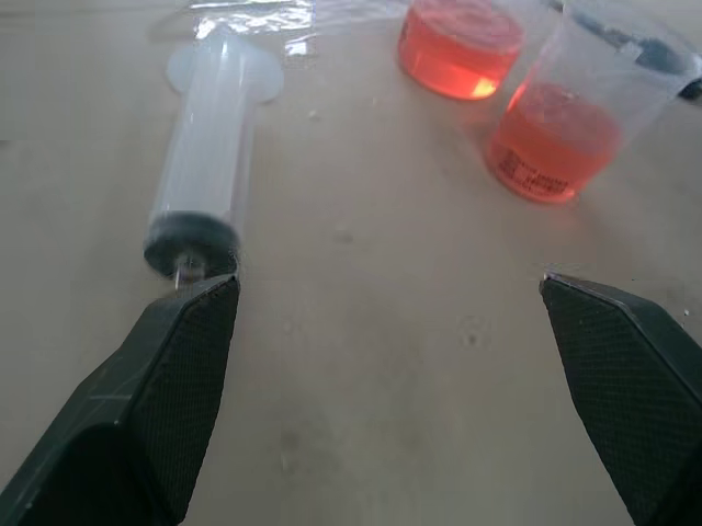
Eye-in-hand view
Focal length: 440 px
- I need to know if the surface at (331,240) is closer than 31 centimetres to the camera. Reply YES or NO.
- YES
- What's the camera's distance to the surface at (582,84)?
- Somewhere near 21.3 centimetres.
- Of the surface at (332,202) and the surface at (423,59), which sits deeper in the scene?
- Probably the surface at (423,59).
- Tell me how far into the scene the surface at (189,491) sits, measured from the camera.
- It's 6.9 centimetres away.
- how far away is the surface at (438,22) from the camera in this shot
- Its depth is about 27.3 centimetres.
- For this image, determine the depth of the surface at (519,155).
- Its depth is about 24.4 centimetres.
